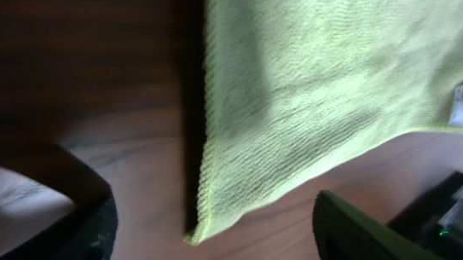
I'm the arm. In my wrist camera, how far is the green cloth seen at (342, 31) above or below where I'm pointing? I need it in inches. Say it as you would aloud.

two inches up

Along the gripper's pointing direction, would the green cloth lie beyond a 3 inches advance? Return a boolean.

false

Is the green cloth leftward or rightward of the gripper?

right

